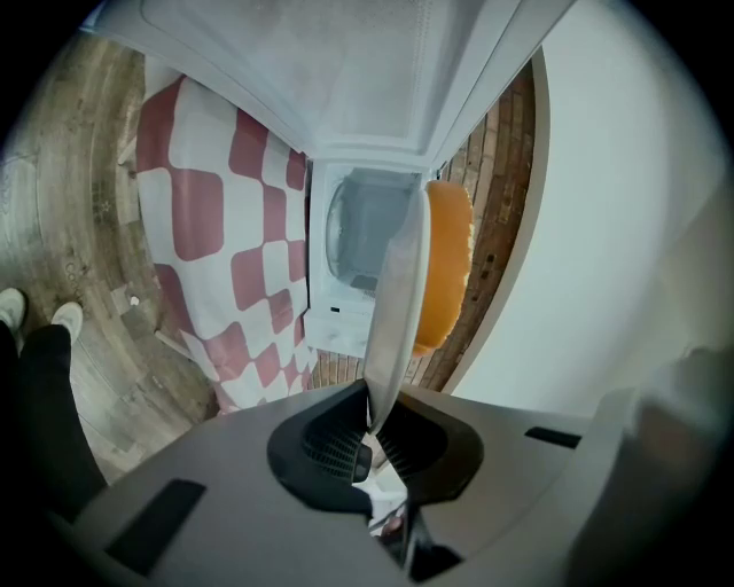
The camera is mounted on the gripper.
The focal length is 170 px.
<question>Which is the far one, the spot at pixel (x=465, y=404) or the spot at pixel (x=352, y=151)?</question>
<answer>The spot at pixel (x=352, y=151).</answer>
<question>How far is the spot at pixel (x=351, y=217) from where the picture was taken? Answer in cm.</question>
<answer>51 centimeters.</answer>
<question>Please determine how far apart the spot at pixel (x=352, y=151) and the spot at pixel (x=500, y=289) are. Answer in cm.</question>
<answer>71 centimeters.</answer>
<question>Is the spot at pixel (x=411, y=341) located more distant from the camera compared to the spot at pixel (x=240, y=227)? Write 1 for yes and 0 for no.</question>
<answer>0</answer>
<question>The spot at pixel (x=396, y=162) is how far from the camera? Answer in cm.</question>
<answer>26 centimeters.</answer>
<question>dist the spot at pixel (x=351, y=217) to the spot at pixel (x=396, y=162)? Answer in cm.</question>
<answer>27 centimeters.</answer>
